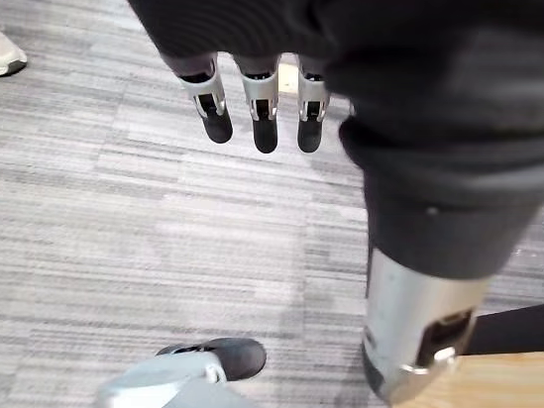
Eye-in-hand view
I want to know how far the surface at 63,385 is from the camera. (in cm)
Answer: 49.3 cm
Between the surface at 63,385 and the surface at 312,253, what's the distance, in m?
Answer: 0.489 m
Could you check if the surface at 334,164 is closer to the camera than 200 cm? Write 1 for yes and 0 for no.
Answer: 1
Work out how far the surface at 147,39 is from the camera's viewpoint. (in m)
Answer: 0.918 m
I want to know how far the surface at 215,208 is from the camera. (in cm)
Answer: 68.1 cm
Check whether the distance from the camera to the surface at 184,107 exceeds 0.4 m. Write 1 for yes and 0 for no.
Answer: 1
